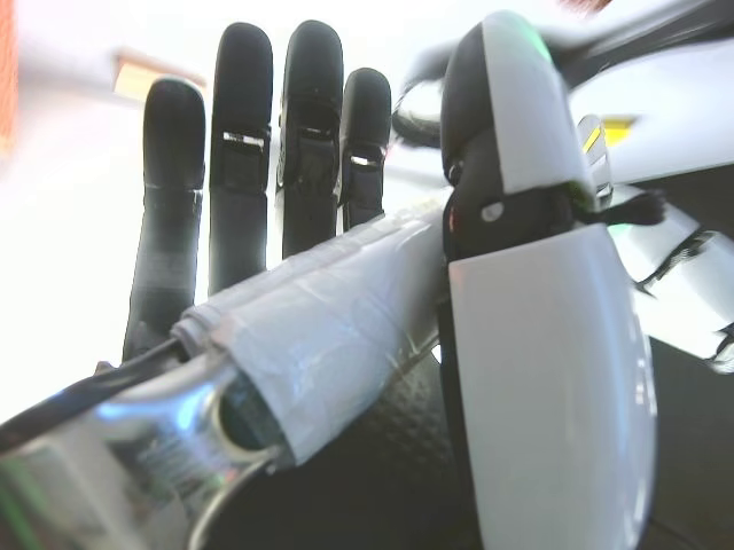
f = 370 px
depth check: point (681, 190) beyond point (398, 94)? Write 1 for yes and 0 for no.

1

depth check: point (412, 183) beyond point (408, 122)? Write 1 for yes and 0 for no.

1

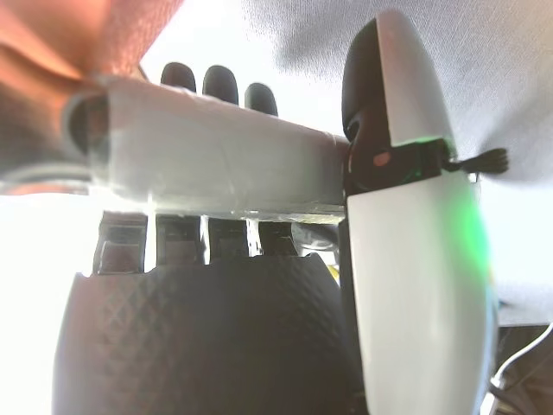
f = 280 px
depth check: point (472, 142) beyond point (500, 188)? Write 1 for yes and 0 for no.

0

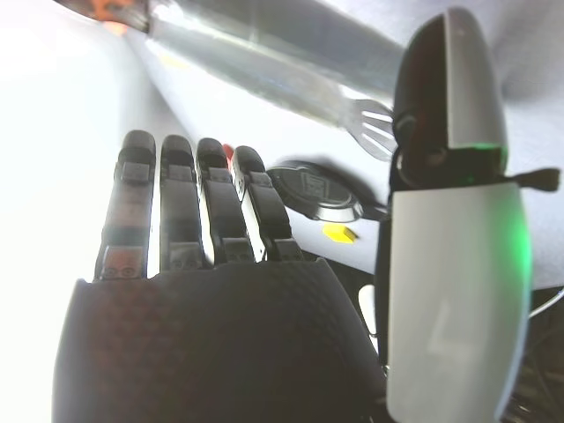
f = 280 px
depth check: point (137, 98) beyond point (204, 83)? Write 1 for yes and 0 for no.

1

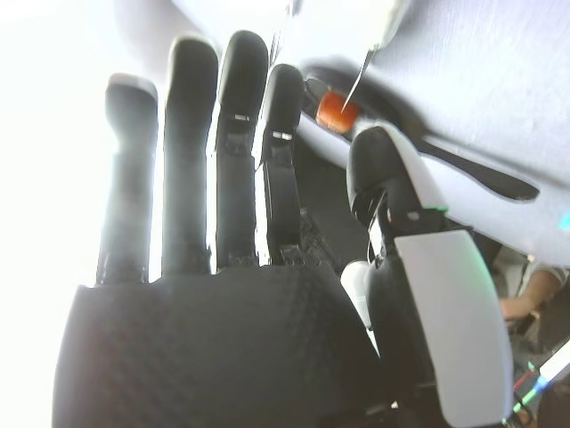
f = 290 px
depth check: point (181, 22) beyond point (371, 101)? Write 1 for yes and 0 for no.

1

